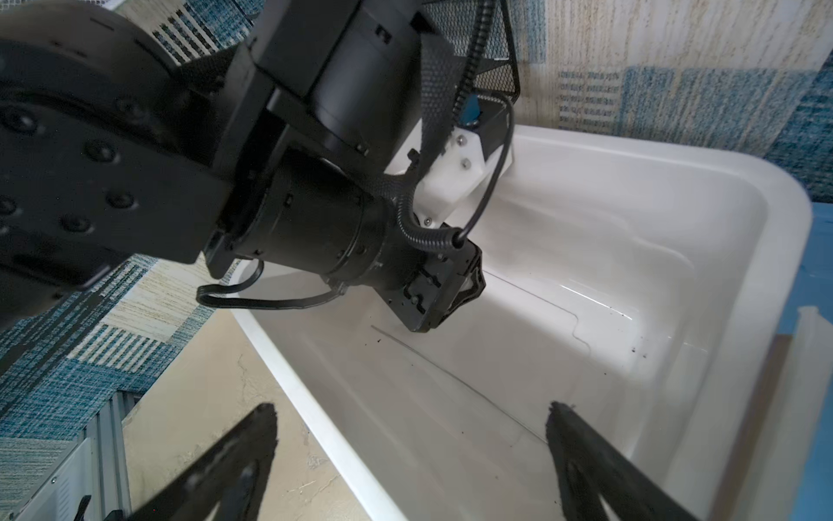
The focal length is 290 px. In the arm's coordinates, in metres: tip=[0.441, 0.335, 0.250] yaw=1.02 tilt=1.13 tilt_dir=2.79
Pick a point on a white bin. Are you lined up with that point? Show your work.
White bin: pixel (640, 243)
Going straight down, the gripper lands at: (506, 459)
Gap right in the image ≈ 0.127 m
Gap up in the image ≈ 0.111 m
Image right, in the arm's axes = (cos(yaw), sin(yaw)) = (cos(1.02), sin(1.02)) = (0.523, 0.852)
Image up, in the arm's axes = (-sin(yaw), cos(yaw)) = (-0.852, 0.523)
Move = gap right · image right + gap up · image up = 0.127 · (0.523, 0.852) + 0.111 · (-0.852, 0.523) = (-0.028, 0.166) m
Target = tip + move = (0.441, 0.335) + (-0.028, 0.166) = (0.413, 0.501) m
Length of the move = √((-0.028)² + 0.166²) = 0.168 m
Lined up (within 0.02 m)? 0.168 ≥ 0.02, so no
